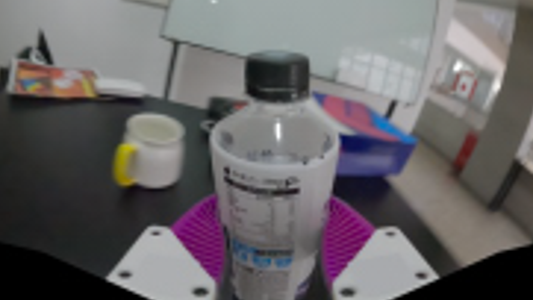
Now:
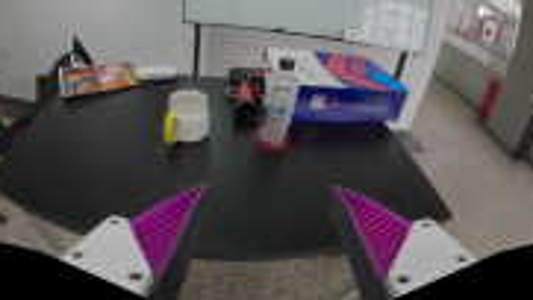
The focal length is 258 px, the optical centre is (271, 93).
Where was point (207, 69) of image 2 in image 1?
[179, 94]
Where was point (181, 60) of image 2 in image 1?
[151, 79]
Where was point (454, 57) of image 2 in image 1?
[431, 111]
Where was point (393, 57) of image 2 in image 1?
[381, 104]
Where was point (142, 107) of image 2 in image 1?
[96, 127]
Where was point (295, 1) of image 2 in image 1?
[290, 32]
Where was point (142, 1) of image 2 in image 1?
[121, 10]
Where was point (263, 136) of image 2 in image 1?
hidden
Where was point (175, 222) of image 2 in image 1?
on the gripper
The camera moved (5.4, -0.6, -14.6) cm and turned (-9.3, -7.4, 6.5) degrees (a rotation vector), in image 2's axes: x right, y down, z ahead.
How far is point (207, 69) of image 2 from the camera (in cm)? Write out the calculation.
Match in image 1: (179, 94)
Lens distortion: small
Corrected for the turn = (179, 94) rotated by (9.3, 7.4, -6.5) degrees = (213, 61)
Parallax in y = 61 - 69 = -8 px, too small to triangulate
Estimated depth ≈ 155.9 cm
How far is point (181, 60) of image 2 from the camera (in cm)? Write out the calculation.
Match in image 1: (151, 79)
Lens distortion: too large to triangulate
Estimated depth ≈ 153.4 cm
